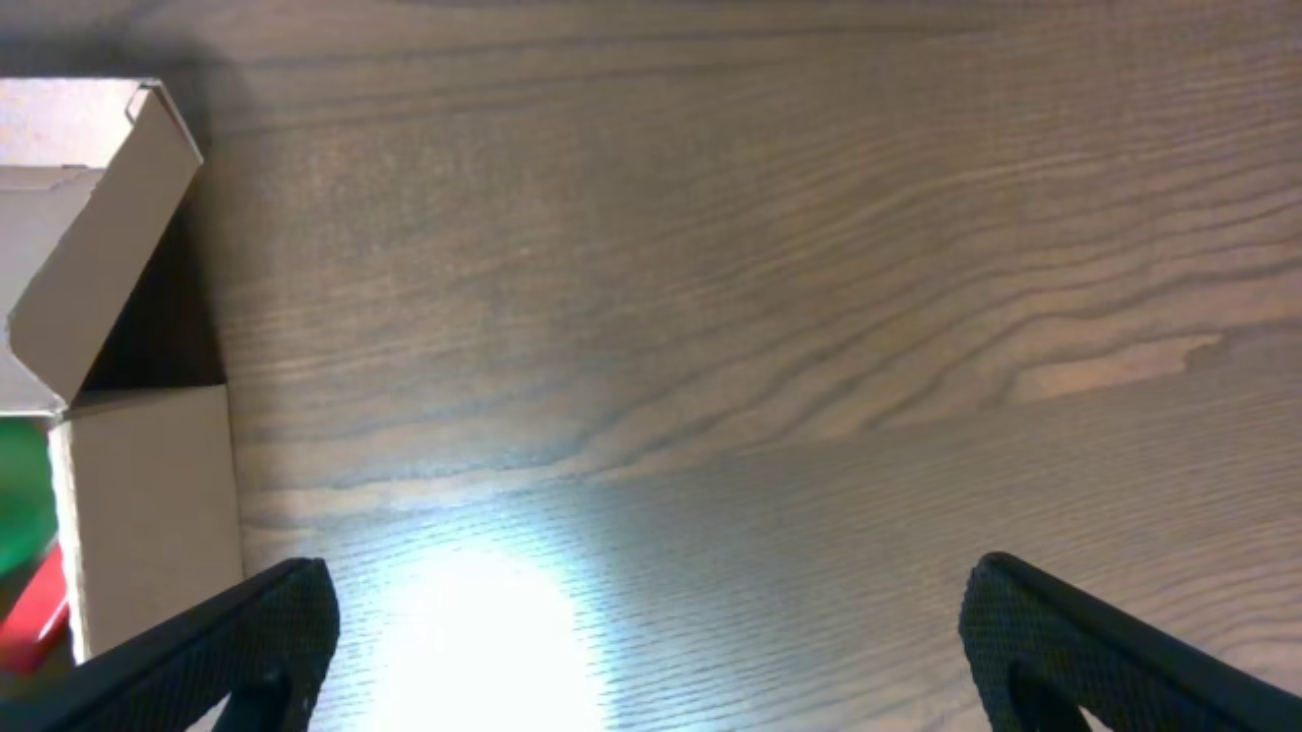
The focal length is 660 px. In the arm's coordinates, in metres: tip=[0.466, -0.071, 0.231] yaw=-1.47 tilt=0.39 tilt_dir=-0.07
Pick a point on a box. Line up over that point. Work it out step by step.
Box: at (159, 454)
Where the gripper would land: (613, 409)
Error right in the image ≈ -0.186 m
Error up in the image ≈ -0.013 m
Image right, in the arm's axes = (cos(yaw), sin(yaw)) = (cos(-1.47), sin(-1.47)) = (0.101, -0.995)
Image up, in the arm's axes = (-sin(yaw), cos(yaw)) = (0.995, 0.101)
Move = error right × image right + error up × image up = -0.186 × (0.101, -0.995) + (-0.013) × (0.995, 0.101) = (-0.032, 0.184) m
New position = tip + move = (0.466, -0.071) + (-0.032, 0.184) = (0.434, 0.113) m
Length of the move = √((-0.032)² + 0.184²) = 0.187 m
Lined up already (within 0.02 m)? 0.187 ≥ 0.02, so no
